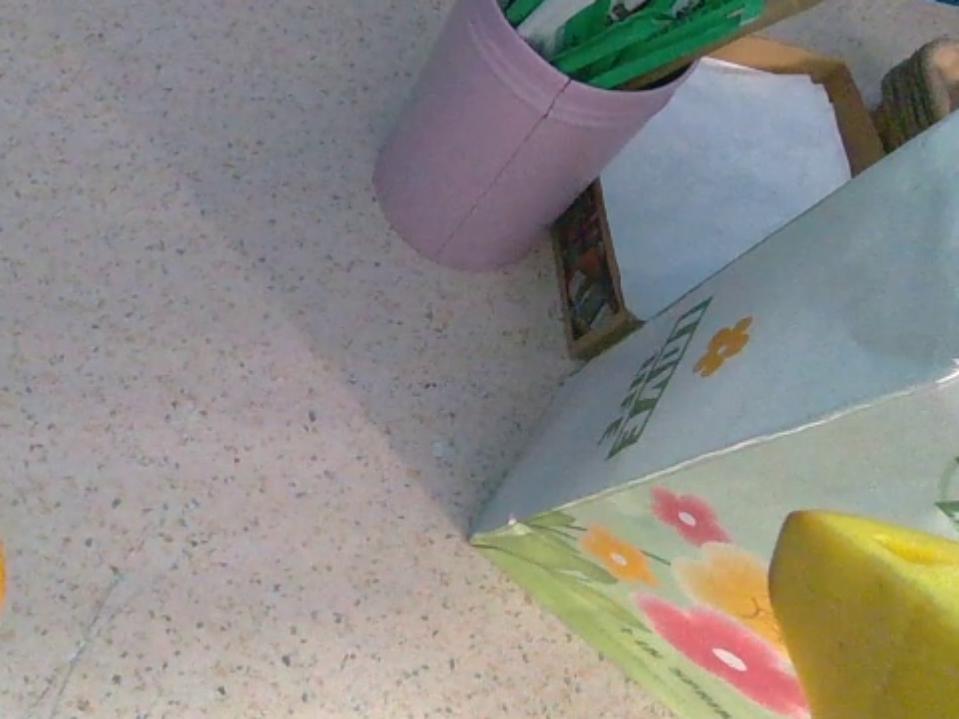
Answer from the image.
Please estimate the fingertips' distance from the smooth pink tapered cup.
[A] 1005 mm
[B] 518 mm
[C] 267 mm
[D] 138 mm
C
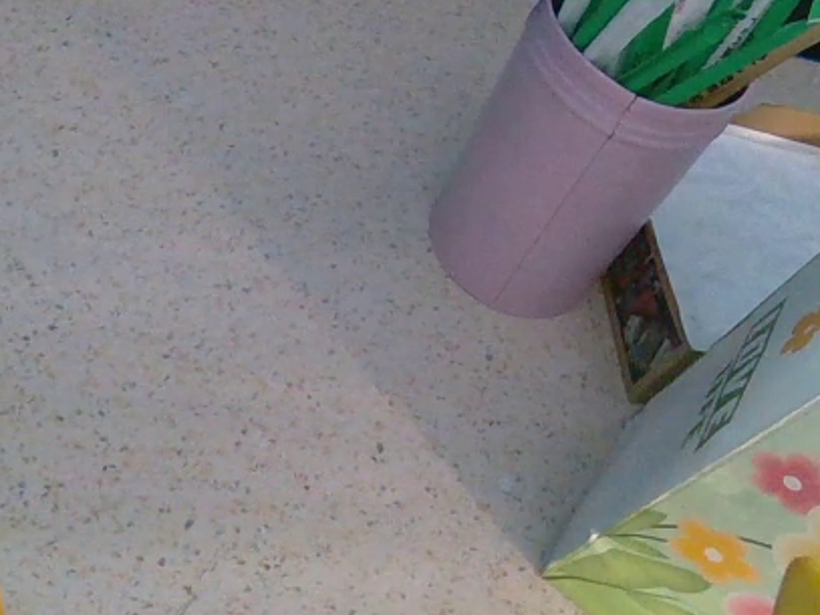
Please estimate the fingertips' distance from the smooth pink tapered cup.
[A] 290 mm
[B] 29 mm
[C] 63 mm
[D] 135 mm
A
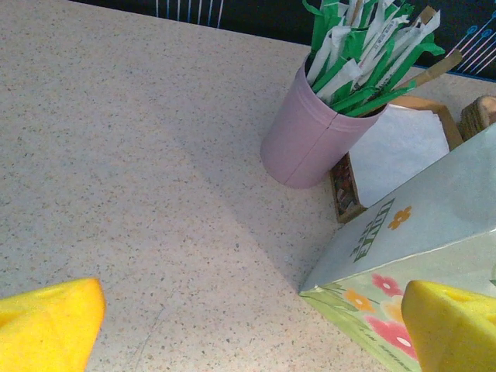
Please estimate the fingertips' distance from the pink cup.
[A] 174 mm
[B] 269 mm
B
